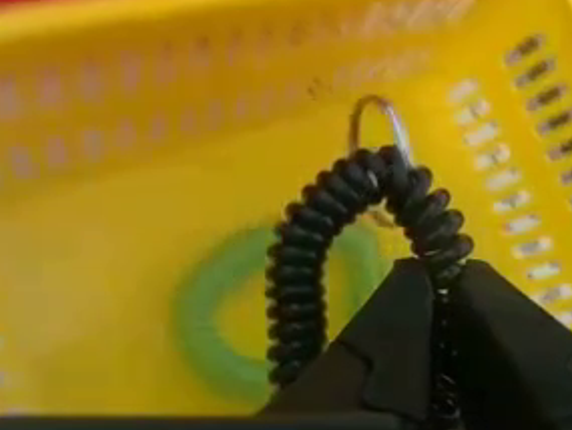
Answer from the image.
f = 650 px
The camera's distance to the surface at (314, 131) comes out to 0.18 m.
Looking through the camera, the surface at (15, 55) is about 0.11 m away.
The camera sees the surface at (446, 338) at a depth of 0.10 m.
